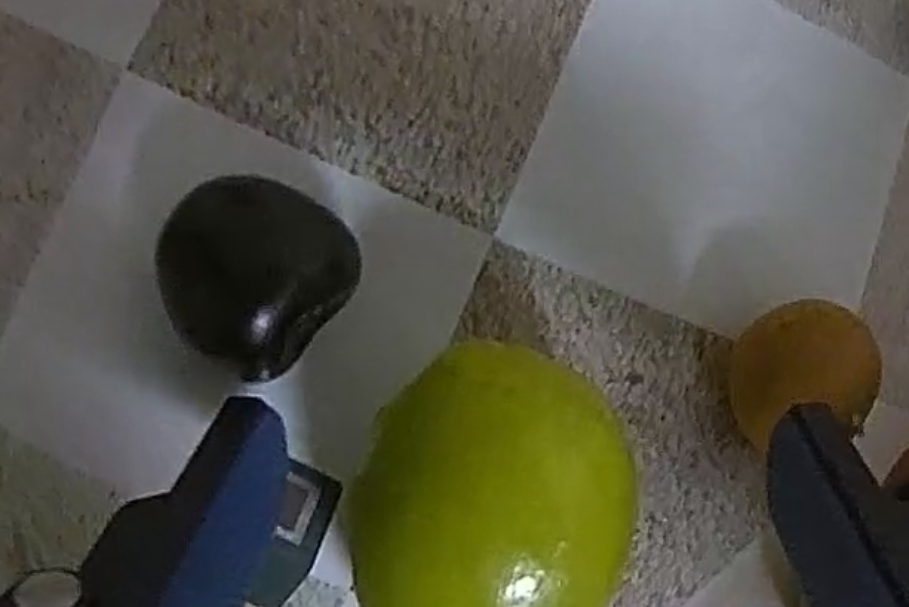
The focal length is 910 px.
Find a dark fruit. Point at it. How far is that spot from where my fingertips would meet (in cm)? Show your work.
Where the fingertips would meet: pixel (516, 407), depth ~ 13.1 cm
Dark fruit: pixel (260, 267), depth ~ 11.8 cm
Forward = object depth - fingertip depth = 11.8 - 13.1 = -1.3 cm
Right of the fingertips ~ -3.4 cm
Down from the fingertips ~ -2.2 cm
Total distance = sqrt(forward**2 + right**2 + down**2) = sqrt((-1.3)**2 + (-3.4)**2 + (-2.2)**2) = 4.3 cm
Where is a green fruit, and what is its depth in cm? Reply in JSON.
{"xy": [490, 502], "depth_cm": 10.5}
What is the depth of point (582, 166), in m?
0.15
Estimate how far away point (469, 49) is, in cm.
15.1
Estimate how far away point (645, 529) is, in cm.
14.2
